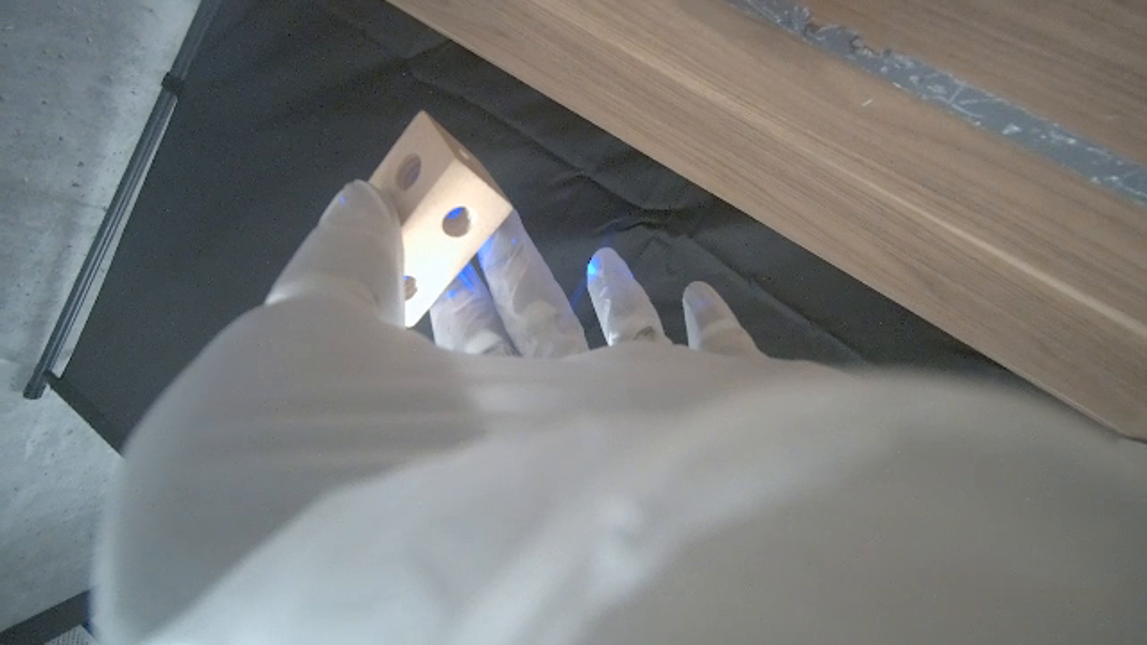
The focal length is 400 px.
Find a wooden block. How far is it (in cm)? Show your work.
Location: (439, 214)
Edges: (369, 179), (466, 261)
Span in pixels = √((466 − 369)² + (261 − 179)²) = 127 px
True span ≈ 3.8 cm
Depth = focal length × true span / span in pixels = 400 × 3.8 / 127 = 12.0 cm
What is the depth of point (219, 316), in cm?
62.5
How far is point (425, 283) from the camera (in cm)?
12.6
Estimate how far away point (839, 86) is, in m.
0.23
